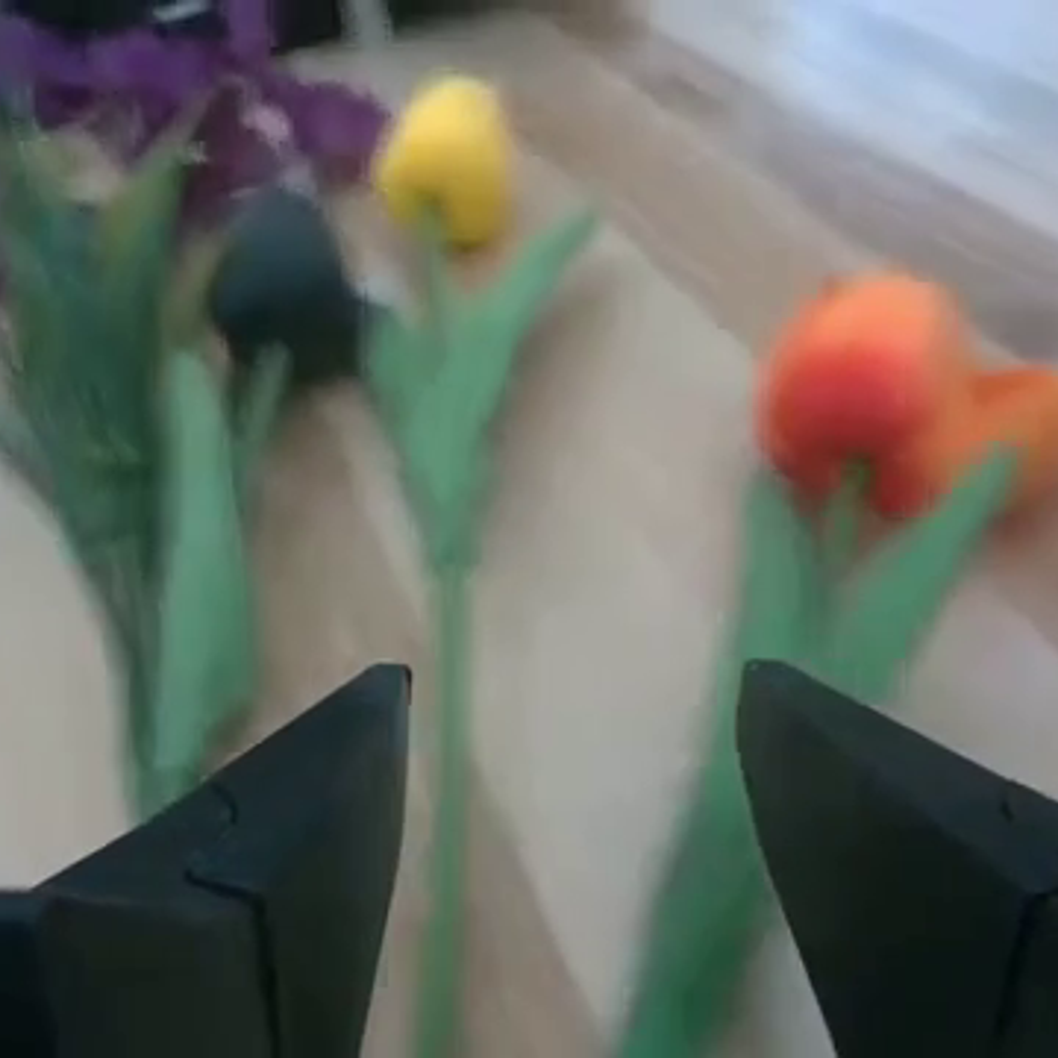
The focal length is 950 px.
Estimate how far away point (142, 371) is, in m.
0.203
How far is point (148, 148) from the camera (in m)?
0.263
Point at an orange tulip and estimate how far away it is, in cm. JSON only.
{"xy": [877, 398], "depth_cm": 14.9}
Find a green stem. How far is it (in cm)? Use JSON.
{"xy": [439, 974], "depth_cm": 12.6}
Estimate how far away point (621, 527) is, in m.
0.174
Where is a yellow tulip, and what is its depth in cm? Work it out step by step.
Location: (445, 157)
Endpoints: (442, 77), (442, 230)
Apparent size = 230 - 77 = 153 px
Real size ≈ 3.9 cm
Distance from the camera = focal length * real size / apparent size = 950 * 3.9 / 153 = 24.2 cm
